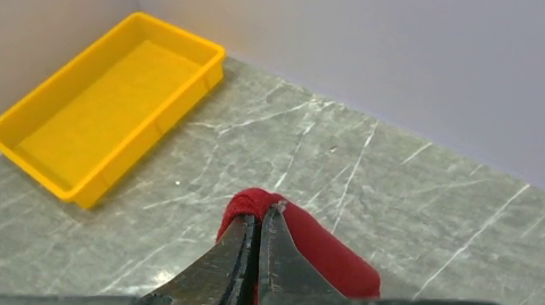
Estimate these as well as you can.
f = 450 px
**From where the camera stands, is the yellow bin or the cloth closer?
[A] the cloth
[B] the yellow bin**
[A] the cloth

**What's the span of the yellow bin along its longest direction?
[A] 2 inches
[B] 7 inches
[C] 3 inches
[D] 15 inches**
[D] 15 inches

